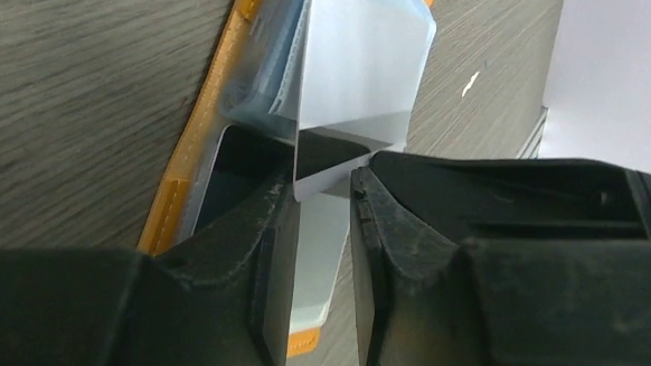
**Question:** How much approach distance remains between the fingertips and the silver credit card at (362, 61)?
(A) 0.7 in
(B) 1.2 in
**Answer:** B

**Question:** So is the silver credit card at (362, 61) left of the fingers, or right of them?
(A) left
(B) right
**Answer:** B

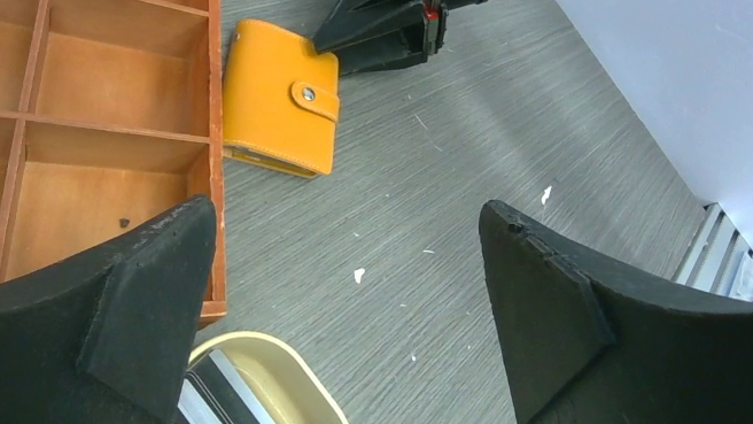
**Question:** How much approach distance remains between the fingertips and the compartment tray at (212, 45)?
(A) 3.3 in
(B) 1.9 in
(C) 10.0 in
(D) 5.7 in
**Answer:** D

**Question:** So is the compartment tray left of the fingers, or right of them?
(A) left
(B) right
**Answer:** A

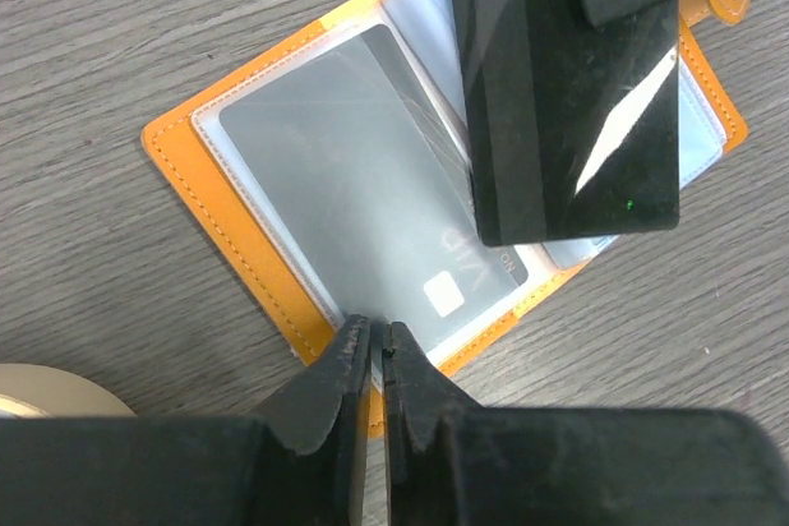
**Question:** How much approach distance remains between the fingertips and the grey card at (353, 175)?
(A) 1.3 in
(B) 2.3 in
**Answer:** A

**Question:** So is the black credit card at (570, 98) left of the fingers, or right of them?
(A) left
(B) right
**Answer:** B

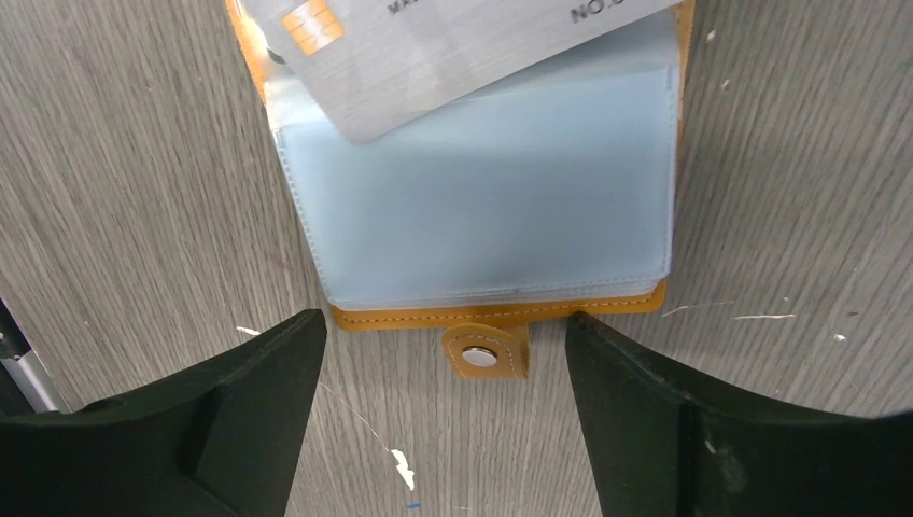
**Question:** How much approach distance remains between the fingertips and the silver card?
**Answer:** 0.5 in.

